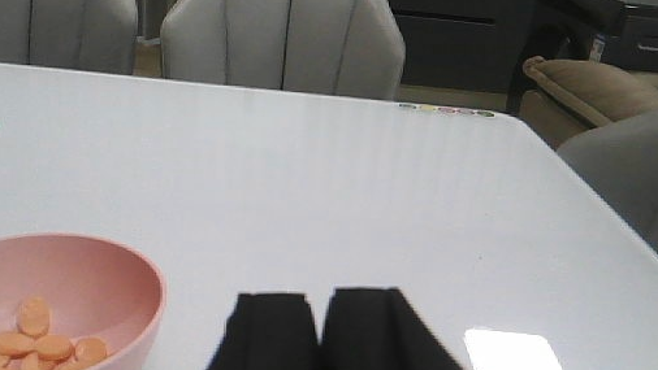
Compute the distance along the gripper's forward axis from the finger tips to the bowl at x=104, y=290. Measure in centimeters.
Answer: 24.3cm
Which way, and how far, should the hand shift sideways to be centered on the bowl at x=104, y=290? Measure in centimeters.
Answer: 12.7cm left
